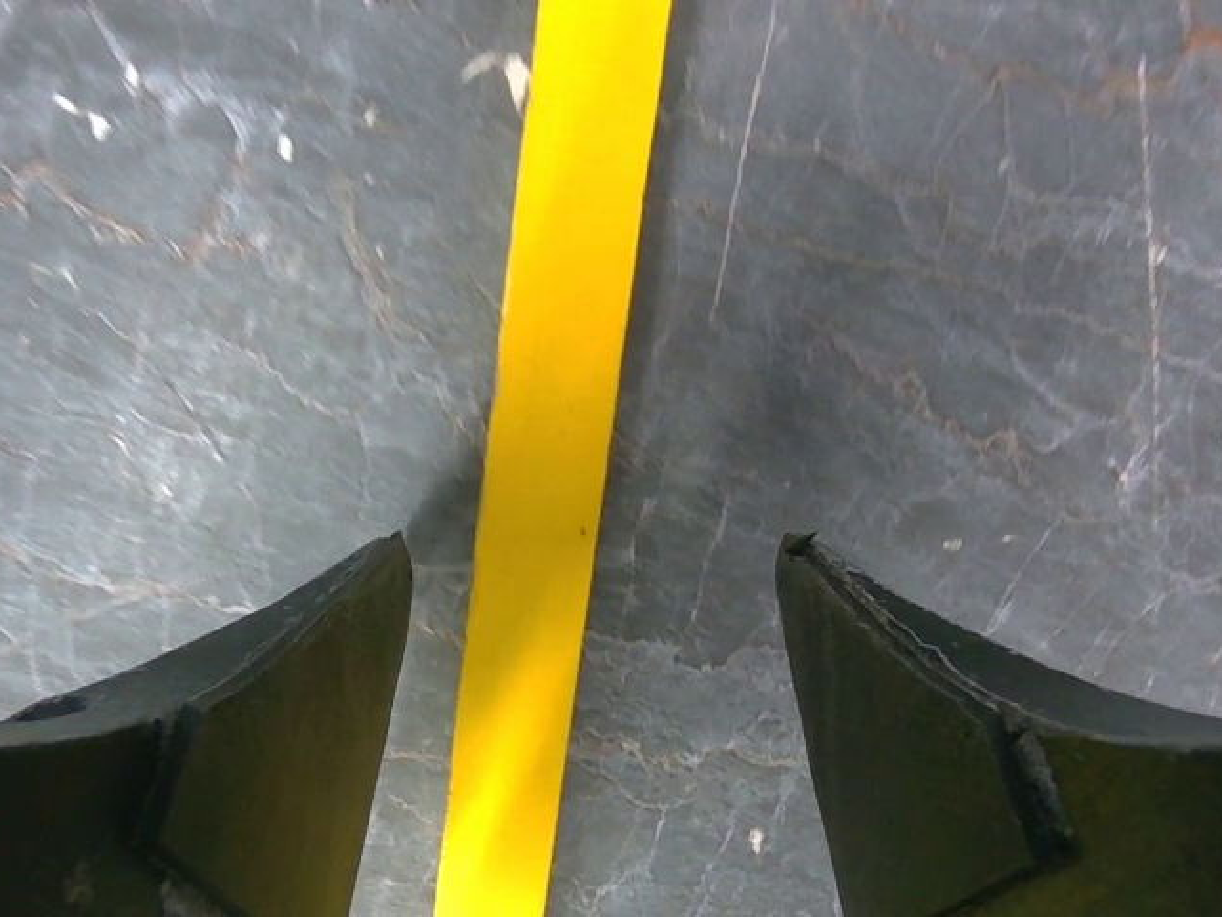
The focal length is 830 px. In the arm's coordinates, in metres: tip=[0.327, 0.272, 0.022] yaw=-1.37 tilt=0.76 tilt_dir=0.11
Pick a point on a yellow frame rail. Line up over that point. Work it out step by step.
Yellow frame rail: pixel (529, 648)
Spot straight below the gripper: (589, 546)
Error right in the picture ~ -0.011 m
Error up in the picture ~ -0.020 m
Picture right, in the arm's axes = (cos(yaw), sin(yaw)) = (cos(-1.37), sin(-1.37)) = (0.199, -0.980)
Picture up, in the arm's axes = (-sin(yaw), cos(yaw)) = (0.980, 0.199)
Move = error right * picture right + error up * picture up = -0.011 * (0.199, -0.980) + (-0.020) * (0.980, 0.199) = (-0.022, 0.007) m
Target = tip + move = (0.327, 0.272) + (-0.022, 0.007) = (0.305, 0.279) m
Length of the move = sqrt((-0.022)**2 + 0.007**2) = 0.023 m
Lined up before the move (within 0.02 m)? 0.023 >= 0.02, so no
